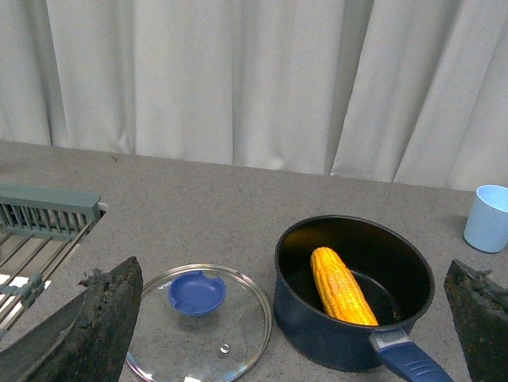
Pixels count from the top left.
**The pot seen at <391, 272> sideways from the fingers: how far?**
Just about 15.7 centimetres to the right.

**Please estimate how far the pot seen at <391, 272> lies ahead of the gripper tips along its pointing axis.**
About 26.7 centimetres.

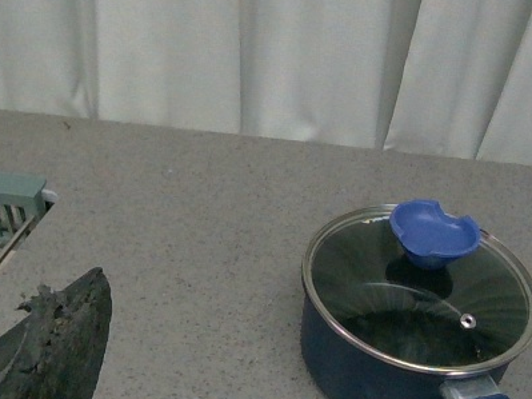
**The pot seen at <418, 368> sideways from the fingers: how far?**
Just about 7.5 centimetres to the right.

**Please estimate how far the pot seen at <418, 368> lies ahead of the gripper tips along its pointing axis.**
About 14.7 centimetres.

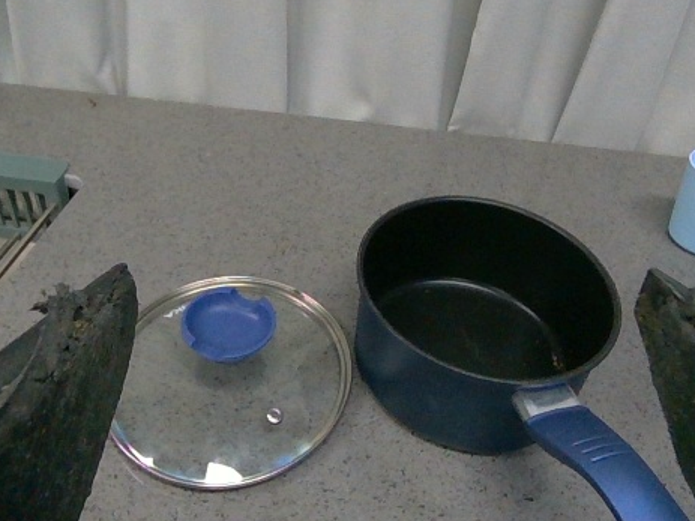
**The pot seen at <488, 314> sideways from the fingers: how far?**
Just about 11.6 centimetres to the right.

**Please estimate how far the pot seen at <488, 314> lies ahead of the gripper tips along its pointing axis.**
About 27.0 centimetres.

